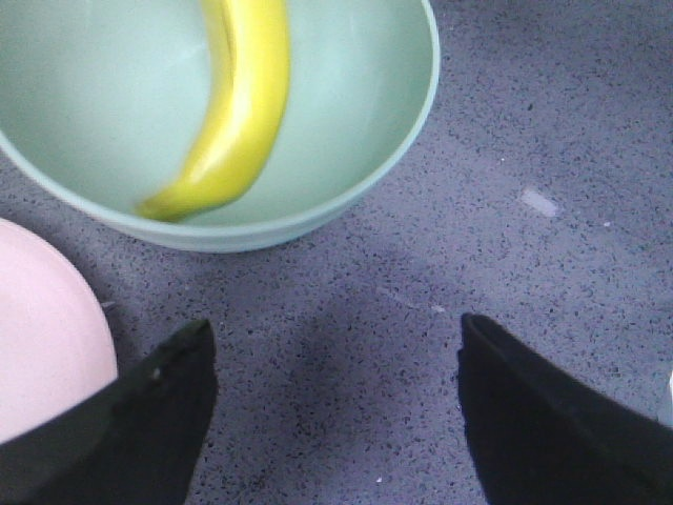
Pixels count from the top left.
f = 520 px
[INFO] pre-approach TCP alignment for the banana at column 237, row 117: 45 mm left, 36 mm up.
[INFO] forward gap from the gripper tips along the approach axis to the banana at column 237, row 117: 155 mm.
